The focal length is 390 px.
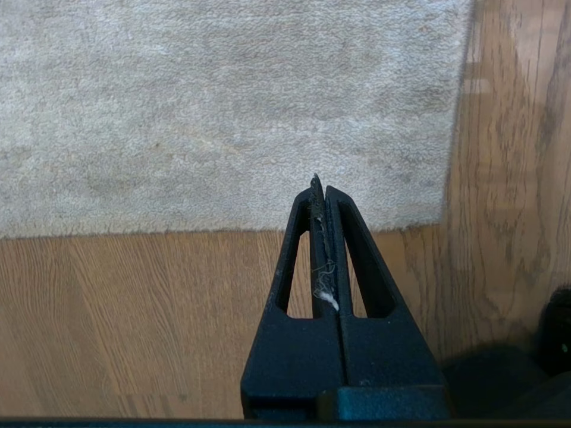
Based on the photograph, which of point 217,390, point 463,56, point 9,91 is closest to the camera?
point 463,56

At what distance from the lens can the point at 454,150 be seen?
444mm

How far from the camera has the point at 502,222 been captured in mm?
471

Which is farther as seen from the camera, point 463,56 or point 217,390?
point 217,390

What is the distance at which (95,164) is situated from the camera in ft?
1.526

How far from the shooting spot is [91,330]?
0.567 m

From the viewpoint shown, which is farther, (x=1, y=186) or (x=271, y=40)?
(x=1, y=186)

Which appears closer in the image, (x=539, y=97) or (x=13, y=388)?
(x=539, y=97)

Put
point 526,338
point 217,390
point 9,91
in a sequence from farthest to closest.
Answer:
point 217,390 > point 526,338 > point 9,91

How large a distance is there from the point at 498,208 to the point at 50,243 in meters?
0.580

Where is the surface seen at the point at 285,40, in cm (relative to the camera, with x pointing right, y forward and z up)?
(0.1, 40.3, 18.1)

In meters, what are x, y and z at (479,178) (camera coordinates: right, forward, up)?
(0.231, 0.454, 0.042)

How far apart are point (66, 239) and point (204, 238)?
18.8cm

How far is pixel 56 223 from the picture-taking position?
49.6 cm

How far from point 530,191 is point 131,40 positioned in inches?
19.12

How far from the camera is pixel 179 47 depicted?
1.352ft

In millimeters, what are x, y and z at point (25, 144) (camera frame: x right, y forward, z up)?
(-310, 462, 83)

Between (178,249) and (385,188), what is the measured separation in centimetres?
27.5

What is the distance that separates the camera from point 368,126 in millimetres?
421

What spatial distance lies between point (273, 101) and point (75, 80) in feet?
0.730

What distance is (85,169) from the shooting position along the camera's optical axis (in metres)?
0.468

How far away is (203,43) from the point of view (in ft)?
1.342
